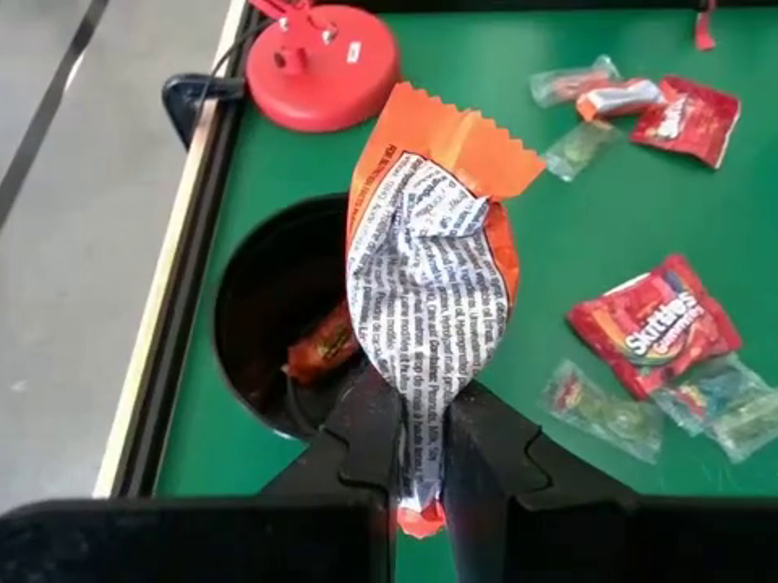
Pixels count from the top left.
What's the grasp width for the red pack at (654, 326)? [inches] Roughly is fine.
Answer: 4 inches
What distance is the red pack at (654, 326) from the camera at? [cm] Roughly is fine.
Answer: 36 centimetres
